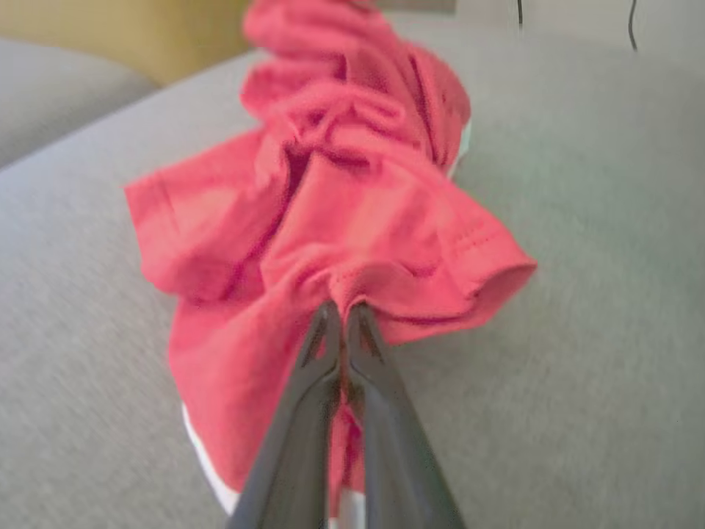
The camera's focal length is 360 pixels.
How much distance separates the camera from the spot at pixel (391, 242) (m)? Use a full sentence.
The spot at pixel (391, 242) appears at a camera distance of 0.124 metres.

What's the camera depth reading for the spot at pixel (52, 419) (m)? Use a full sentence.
The camera sees the spot at pixel (52, 419) at a depth of 0.122 metres.

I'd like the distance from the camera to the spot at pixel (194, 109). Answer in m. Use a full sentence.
The depth of the spot at pixel (194, 109) is 0.302 metres.

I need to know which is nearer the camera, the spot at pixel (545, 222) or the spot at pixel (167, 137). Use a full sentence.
Depth-wise, of the spot at pixel (545, 222) and the spot at pixel (167, 137), the nearer is the spot at pixel (545, 222).

